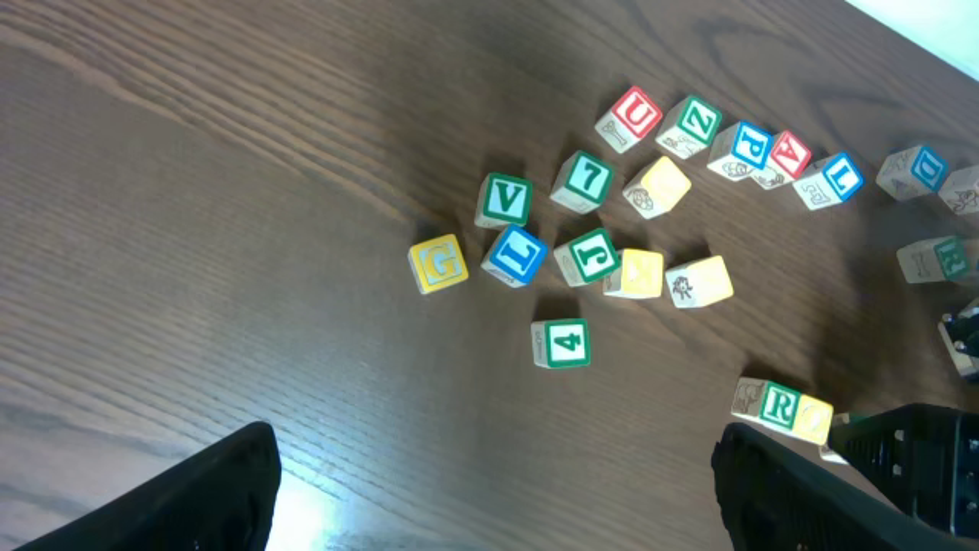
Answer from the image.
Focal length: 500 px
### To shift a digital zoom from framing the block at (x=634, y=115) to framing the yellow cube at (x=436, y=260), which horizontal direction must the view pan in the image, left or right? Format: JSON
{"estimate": "left"}

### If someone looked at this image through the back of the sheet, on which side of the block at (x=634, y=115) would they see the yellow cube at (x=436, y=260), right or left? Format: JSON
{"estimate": "right"}

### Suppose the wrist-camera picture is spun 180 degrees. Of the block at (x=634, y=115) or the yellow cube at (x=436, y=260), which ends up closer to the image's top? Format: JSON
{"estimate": "the yellow cube"}

